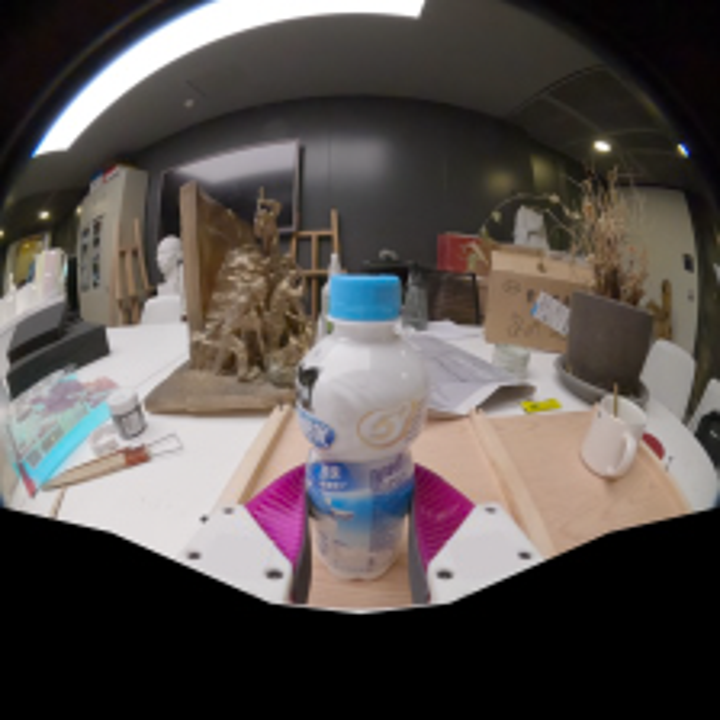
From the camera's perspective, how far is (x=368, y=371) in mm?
101

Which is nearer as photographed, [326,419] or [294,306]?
[326,419]

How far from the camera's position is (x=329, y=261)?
2317 mm

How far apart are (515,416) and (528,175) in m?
3.010

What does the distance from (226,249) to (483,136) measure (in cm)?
282.8

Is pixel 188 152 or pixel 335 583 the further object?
pixel 188 152

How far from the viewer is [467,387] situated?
455 millimetres

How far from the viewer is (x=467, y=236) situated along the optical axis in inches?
70.43

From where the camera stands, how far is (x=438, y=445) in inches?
12.98

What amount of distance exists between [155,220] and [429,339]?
3014 mm

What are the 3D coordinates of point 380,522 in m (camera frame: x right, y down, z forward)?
(0.009, 0.080, 0.121)

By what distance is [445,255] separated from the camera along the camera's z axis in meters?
1.940

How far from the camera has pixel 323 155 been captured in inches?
78.56

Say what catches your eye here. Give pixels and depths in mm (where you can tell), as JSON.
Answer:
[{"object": "dark plant pot", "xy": [605, 332]}, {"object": "wooden model", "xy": [252, 323], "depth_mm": 414}, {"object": "colourful book", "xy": [56, 432]}, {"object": "small jar", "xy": [130, 419], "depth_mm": 293}, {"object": "wooden board", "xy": [531, 483]}, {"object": "small white cup", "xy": [612, 438]}]

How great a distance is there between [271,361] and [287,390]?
58 millimetres

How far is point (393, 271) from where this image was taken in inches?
76.75

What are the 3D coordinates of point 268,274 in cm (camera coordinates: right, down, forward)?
(-19.2, -17.2, 53.9)
